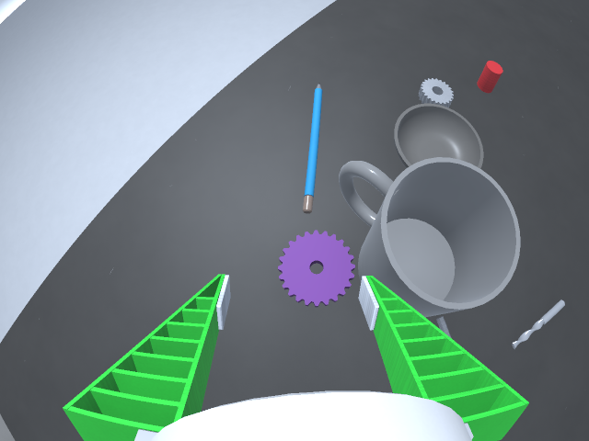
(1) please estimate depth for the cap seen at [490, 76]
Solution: approximately 27.2 centimetres
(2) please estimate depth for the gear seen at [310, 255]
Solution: approximately 23.8 centimetres
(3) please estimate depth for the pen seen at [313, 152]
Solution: approximately 27.1 centimetres
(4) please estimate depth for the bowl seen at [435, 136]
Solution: approximately 27.3 centimetres
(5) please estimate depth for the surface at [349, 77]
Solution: approximately 30.8 centimetres
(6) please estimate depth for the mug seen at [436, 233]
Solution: approximately 24.3 centimetres
